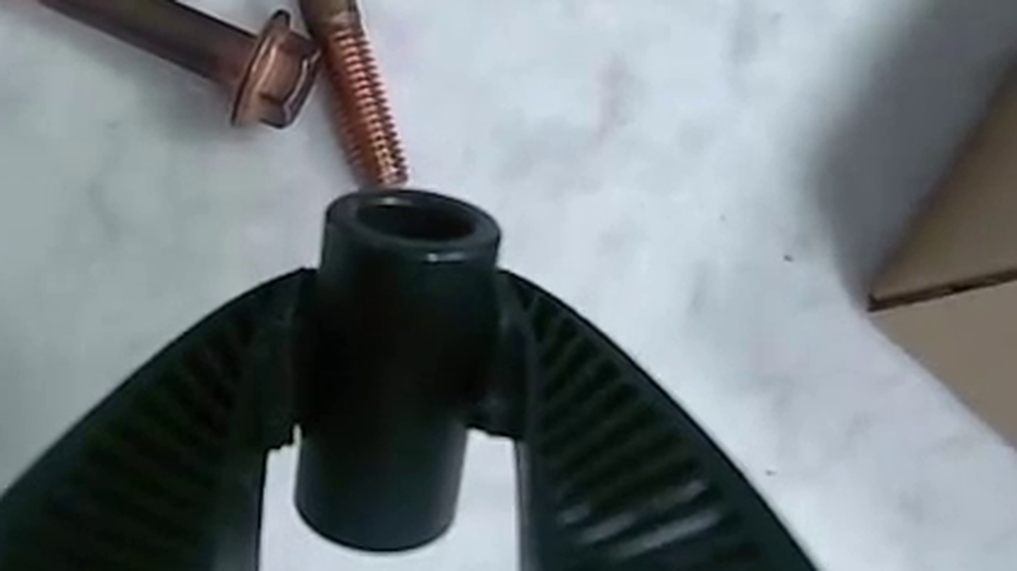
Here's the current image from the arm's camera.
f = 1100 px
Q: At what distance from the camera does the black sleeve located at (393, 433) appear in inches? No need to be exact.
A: About 5 inches
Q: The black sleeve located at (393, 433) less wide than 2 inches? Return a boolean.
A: True
